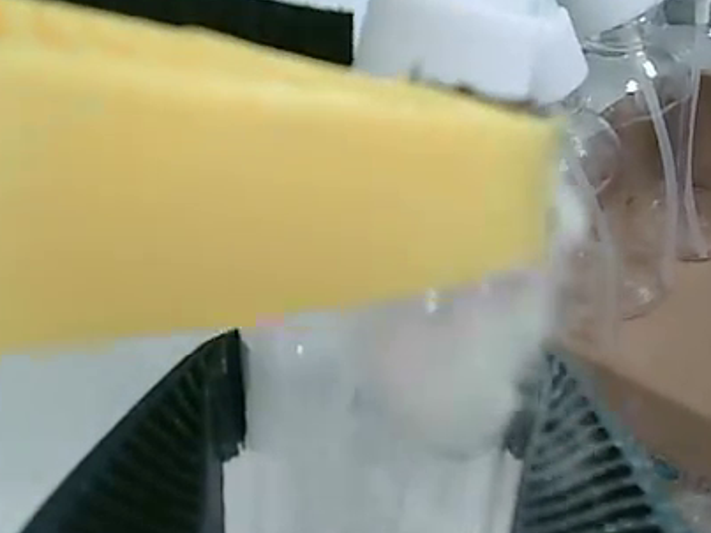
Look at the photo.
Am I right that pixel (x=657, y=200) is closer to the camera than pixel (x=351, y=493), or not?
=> Nope.
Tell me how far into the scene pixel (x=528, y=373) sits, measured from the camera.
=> 12.1 centimeters.
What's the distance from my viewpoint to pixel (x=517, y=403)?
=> 12.3 centimeters.
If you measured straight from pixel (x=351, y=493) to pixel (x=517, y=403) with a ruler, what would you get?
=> 3.3 centimeters.
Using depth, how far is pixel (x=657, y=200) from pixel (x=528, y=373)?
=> 17.7 centimeters.
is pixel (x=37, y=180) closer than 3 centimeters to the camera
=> Nope.
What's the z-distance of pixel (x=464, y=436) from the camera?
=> 12.5 centimeters.
